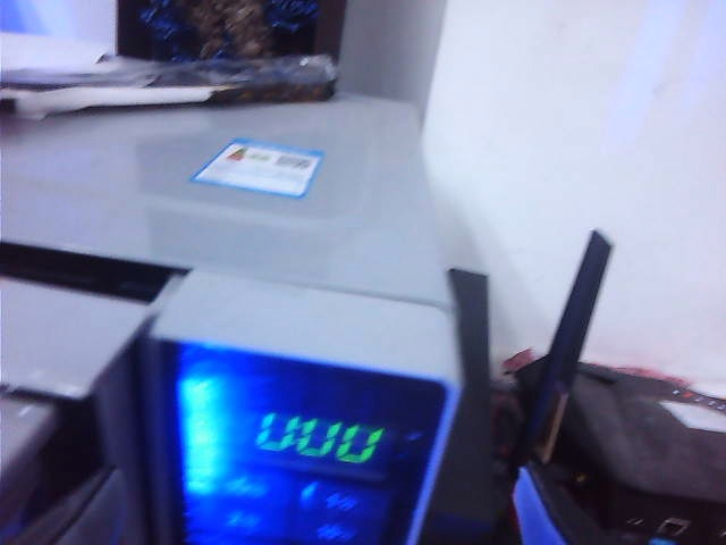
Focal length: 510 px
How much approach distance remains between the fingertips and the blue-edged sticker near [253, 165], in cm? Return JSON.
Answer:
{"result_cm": 17.1}
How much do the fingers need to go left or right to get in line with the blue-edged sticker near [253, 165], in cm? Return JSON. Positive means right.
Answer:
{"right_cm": -4.9}
